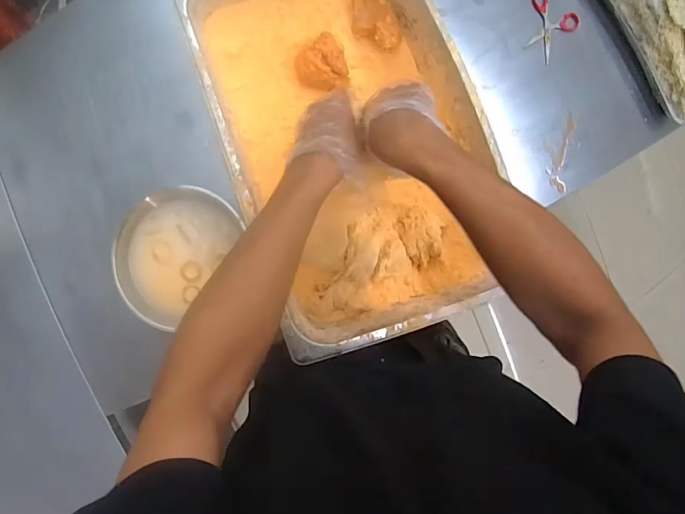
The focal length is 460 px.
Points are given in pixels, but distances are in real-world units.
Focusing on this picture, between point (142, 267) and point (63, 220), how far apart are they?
7.28 inches

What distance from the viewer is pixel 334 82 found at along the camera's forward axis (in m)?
0.62

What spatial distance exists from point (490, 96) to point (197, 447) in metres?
0.66

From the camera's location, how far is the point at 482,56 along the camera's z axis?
699 millimetres

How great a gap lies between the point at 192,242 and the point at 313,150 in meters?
0.28

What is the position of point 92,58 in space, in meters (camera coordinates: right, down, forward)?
(-0.417, -0.354, 0.660)

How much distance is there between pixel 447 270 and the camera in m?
0.65

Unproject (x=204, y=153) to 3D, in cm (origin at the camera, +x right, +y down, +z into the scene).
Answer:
(-20.6, -15.9, 66.6)

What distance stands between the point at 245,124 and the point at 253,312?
0.37 meters

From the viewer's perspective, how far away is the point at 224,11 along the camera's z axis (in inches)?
23.39

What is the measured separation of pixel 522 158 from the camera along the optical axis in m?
0.69

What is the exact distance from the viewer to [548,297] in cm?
34.7

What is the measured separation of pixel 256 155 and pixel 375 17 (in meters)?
0.27

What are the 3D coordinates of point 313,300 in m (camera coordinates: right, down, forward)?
(-0.038, 0.058, 0.618)

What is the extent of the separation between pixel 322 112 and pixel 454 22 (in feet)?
1.33

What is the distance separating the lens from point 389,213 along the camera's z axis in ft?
2.06

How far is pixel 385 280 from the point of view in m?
0.63

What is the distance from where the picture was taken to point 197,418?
30.3cm
